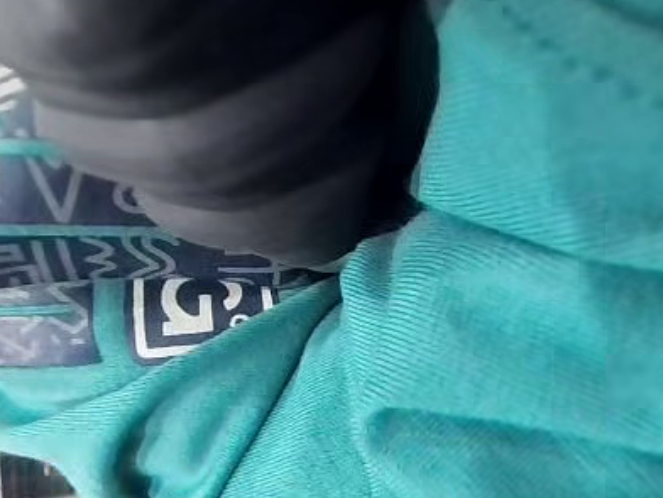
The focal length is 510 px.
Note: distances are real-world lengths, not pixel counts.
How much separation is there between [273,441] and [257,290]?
0.026 m

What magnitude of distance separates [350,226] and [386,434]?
3.0cm

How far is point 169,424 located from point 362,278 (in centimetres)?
4.8

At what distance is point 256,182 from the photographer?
0.217ft

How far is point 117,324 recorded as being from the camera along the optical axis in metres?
0.089

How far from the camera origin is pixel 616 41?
0.159 ft

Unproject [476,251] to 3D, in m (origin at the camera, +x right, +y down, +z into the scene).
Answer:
(0.017, 0.000, 0.061)

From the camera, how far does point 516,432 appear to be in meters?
0.061

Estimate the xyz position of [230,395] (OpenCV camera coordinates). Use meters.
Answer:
(-0.017, 0.026, 0.089)

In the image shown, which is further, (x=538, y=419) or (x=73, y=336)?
(x=73, y=336)

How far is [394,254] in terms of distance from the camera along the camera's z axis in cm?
6.9

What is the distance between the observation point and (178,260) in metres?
0.084

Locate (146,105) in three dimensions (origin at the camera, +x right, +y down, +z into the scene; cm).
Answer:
(-2.0, -1.5, 5.9)

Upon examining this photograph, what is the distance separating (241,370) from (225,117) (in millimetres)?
46

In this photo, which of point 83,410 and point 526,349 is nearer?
point 526,349

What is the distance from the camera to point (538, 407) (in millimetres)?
57

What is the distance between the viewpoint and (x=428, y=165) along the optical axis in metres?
0.062

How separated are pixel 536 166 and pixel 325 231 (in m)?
0.031

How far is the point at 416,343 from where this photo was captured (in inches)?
2.51

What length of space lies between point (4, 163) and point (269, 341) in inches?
1.80

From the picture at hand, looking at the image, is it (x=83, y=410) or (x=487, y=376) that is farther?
(x=83, y=410)
